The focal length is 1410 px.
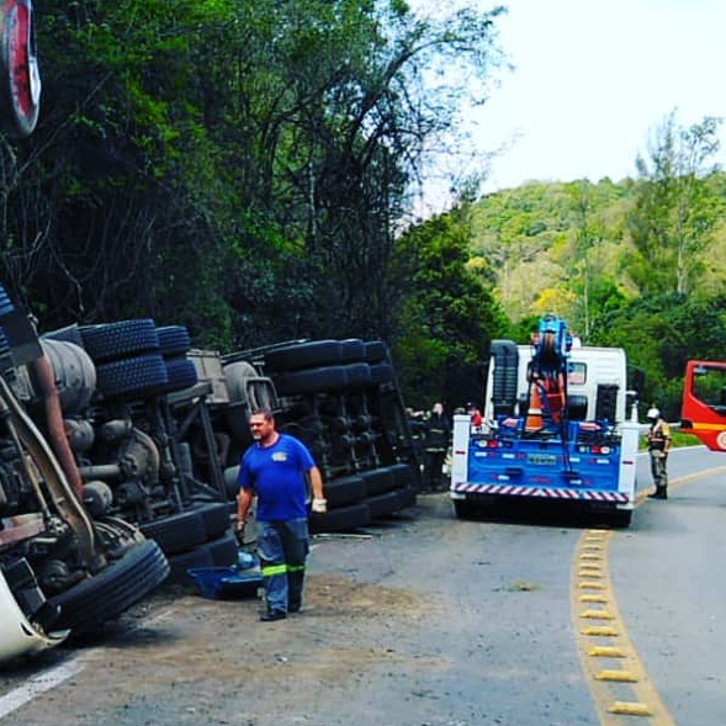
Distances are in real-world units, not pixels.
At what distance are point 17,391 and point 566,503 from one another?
12210 millimetres

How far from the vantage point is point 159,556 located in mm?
8970

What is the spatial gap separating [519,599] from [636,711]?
417 cm

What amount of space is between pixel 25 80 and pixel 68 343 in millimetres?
3422

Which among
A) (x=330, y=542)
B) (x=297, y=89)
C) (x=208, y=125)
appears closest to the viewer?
(x=330, y=542)

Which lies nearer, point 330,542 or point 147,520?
point 147,520

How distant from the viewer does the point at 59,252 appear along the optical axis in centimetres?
2005

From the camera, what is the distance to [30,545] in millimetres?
8231

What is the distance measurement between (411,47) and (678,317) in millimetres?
38342

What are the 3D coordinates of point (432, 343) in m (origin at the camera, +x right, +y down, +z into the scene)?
(1.94, -0.54, 40.18)

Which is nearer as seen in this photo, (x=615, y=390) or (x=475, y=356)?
(x=615, y=390)

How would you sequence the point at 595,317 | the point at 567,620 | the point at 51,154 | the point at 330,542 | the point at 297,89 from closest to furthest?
the point at 567,620 < the point at 330,542 < the point at 51,154 < the point at 297,89 < the point at 595,317

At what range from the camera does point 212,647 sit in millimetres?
8882

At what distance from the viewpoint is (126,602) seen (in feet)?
28.1

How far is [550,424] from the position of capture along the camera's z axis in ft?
63.4

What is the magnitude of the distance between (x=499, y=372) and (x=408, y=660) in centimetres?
1197

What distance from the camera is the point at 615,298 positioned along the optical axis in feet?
256

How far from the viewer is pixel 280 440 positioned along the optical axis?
10650 millimetres

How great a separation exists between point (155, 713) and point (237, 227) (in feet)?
60.4

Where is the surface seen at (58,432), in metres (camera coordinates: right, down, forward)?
(-1.96, 0.44, 8.96)

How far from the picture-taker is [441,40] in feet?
103

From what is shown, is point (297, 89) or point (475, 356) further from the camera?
point (475, 356)

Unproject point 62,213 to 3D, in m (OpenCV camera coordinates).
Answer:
(-4.30, -2.13, 20.11)
